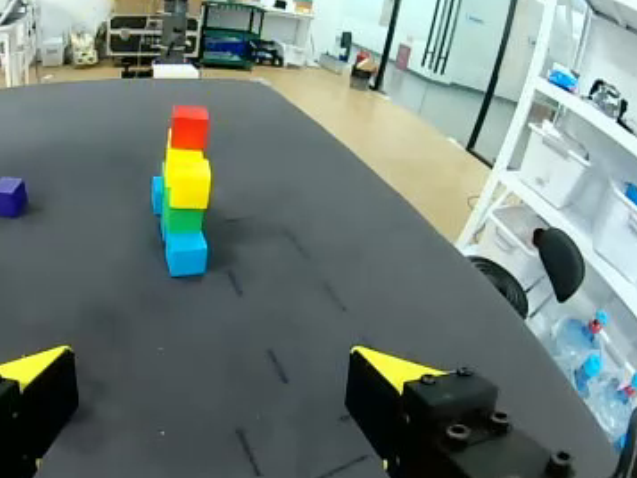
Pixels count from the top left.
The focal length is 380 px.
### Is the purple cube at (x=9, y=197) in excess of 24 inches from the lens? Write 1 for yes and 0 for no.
0

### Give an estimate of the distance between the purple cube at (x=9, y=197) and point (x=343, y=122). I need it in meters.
3.024 meters

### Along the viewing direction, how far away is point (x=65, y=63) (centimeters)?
306.7 centimeters

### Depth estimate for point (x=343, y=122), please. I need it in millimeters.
3100 millimeters

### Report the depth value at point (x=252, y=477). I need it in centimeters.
19.3 centimeters

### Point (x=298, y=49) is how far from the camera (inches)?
167.6 inches

